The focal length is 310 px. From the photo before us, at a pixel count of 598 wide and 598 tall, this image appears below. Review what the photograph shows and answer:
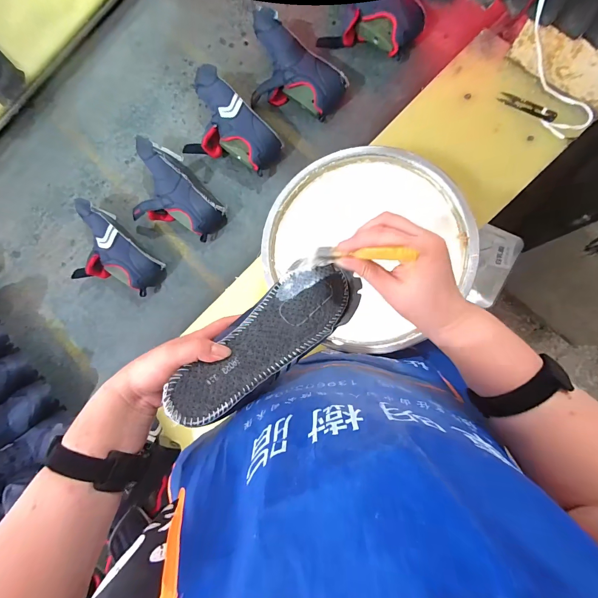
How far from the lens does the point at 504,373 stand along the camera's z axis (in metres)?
0.270

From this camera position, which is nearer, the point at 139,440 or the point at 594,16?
the point at 139,440

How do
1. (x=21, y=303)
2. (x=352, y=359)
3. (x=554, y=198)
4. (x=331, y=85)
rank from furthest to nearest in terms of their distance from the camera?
(x=554, y=198), (x=21, y=303), (x=331, y=85), (x=352, y=359)

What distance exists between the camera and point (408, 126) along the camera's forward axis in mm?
629

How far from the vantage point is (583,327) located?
1297 millimetres

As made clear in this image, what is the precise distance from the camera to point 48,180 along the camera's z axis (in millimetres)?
755

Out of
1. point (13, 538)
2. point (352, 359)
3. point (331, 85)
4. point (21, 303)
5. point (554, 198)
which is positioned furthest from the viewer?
point (554, 198)

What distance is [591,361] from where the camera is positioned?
121.1cm

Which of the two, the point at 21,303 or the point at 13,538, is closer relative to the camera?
the point at 13,538

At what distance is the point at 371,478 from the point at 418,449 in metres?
0.032

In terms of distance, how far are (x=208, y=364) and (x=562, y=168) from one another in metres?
1.461

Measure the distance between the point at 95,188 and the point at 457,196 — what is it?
0.808 metres

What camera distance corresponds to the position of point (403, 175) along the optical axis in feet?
1.744

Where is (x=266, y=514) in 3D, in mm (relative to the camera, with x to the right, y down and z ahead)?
(-18, 115, 160)

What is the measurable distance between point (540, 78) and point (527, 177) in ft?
0.604

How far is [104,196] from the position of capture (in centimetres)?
73.7

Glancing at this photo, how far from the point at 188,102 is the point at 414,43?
52.6 centimetres

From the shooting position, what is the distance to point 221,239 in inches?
27.19

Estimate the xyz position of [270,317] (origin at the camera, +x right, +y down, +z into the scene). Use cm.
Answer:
(-3.2, 2.1, 33.3)

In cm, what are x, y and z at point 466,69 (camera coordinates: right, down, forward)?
(32.4, -44.7, 61.8)

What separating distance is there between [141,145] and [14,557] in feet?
2.279

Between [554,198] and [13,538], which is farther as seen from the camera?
[554,198]

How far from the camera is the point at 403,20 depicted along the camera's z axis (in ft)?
2.098
